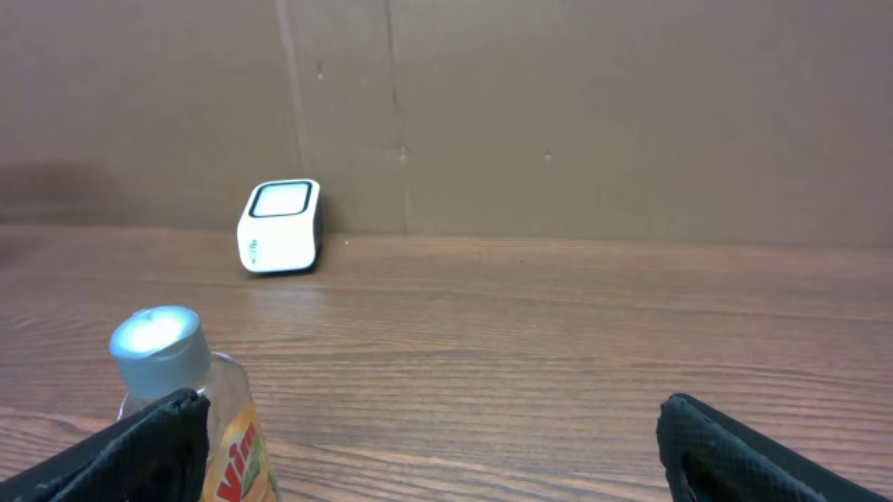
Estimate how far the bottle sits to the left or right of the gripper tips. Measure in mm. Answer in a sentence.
To line the gripper up with the bottle, it needs to move 104 mm left.

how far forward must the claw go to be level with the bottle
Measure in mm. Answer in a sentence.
The approach depth from the fingertips to the bottle is about 63 mm.

